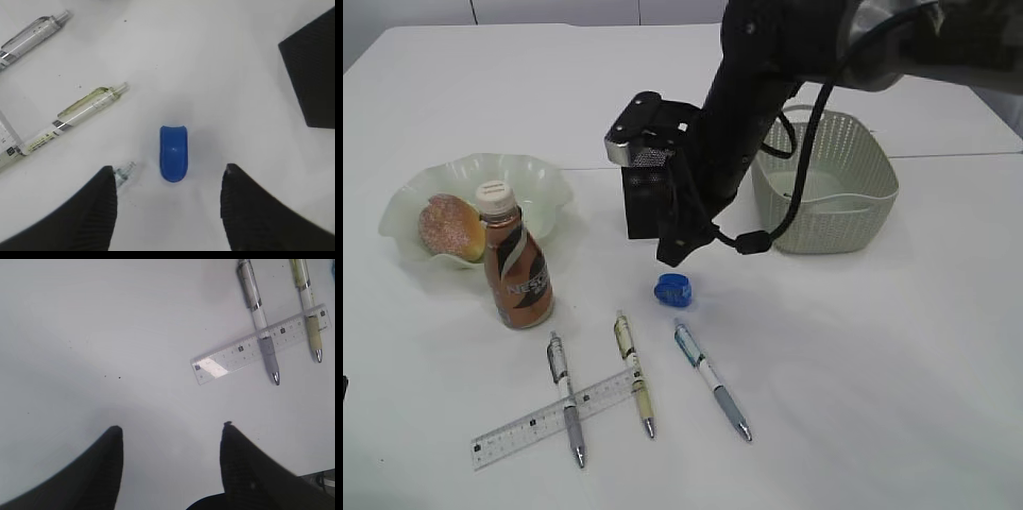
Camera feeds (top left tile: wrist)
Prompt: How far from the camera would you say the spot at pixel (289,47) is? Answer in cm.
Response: 20.0 centimetres

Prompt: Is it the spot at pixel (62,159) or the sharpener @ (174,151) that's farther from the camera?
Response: the spot at pixel (62,159)

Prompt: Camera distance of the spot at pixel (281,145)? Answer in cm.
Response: 21.7 centimetres

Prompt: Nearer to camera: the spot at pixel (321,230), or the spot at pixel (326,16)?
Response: the spot at pixel (321,230)

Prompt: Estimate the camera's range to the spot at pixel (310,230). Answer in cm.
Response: 7.1 centimetres

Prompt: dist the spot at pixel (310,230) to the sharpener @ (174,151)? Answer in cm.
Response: 11.7 centimetres

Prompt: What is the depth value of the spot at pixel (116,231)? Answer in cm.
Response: 21.7 centimetres

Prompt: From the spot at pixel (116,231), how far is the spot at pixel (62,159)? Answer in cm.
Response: 7.2 centimetres

